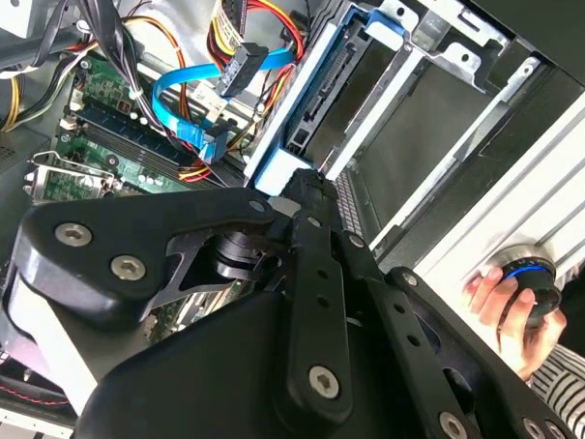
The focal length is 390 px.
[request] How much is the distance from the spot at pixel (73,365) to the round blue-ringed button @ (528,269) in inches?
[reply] roughly 18 inches
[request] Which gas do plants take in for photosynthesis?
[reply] Carbon dioxide
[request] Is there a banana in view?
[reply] No, there isn't.
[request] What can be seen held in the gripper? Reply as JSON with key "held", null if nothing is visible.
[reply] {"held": null}
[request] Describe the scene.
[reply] A black robotic gripper reaches over an open computer case with a green circuit board, bundles of colored wires and a bright blue cable. Metal framing and blue plastic parts are beside the board. At the right, a person's hand rests on a round black knob with a blue ring, next to a pale ridged surface.
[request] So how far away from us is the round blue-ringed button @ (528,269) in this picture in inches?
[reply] roughly 16 inches
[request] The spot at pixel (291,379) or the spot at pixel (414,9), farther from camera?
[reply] the spot at pixel (414,9)
